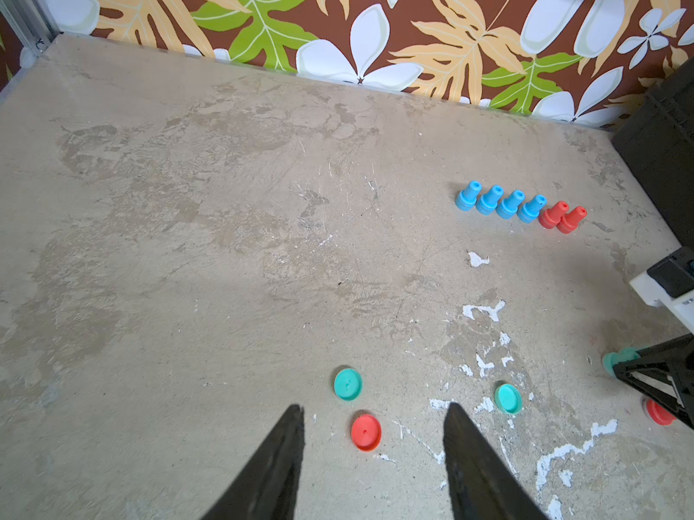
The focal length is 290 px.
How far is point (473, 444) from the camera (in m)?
0.07
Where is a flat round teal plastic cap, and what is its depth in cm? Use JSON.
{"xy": [347, 384], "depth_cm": 27.0}
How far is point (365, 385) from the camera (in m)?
0.28
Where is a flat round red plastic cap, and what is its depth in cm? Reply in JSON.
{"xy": [365, 431], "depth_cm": 25.6}
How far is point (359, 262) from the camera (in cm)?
34.0
